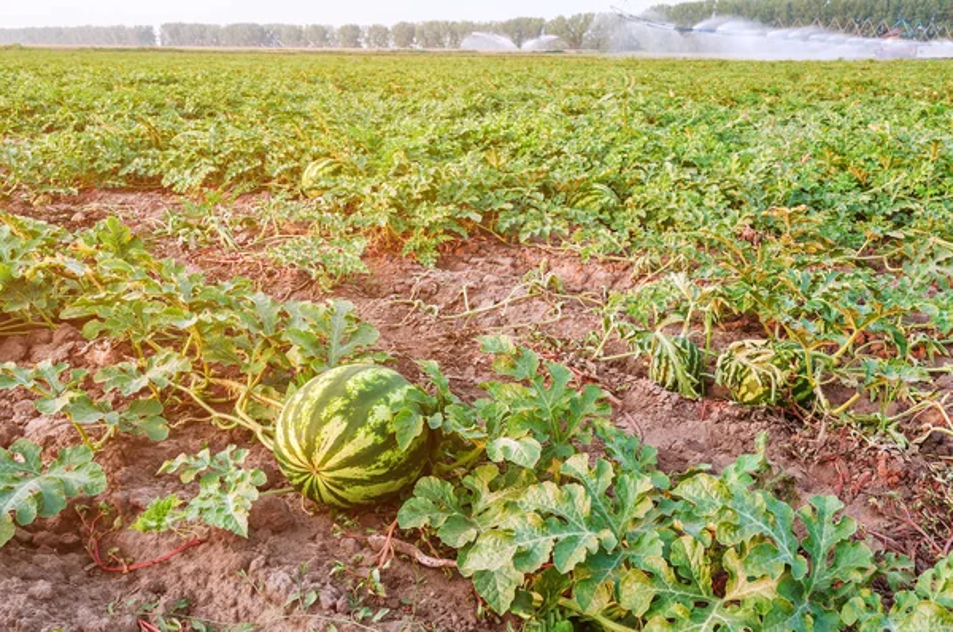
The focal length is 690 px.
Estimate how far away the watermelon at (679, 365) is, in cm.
275.0
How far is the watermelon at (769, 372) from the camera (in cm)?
265.2
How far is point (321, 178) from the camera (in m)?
4.965
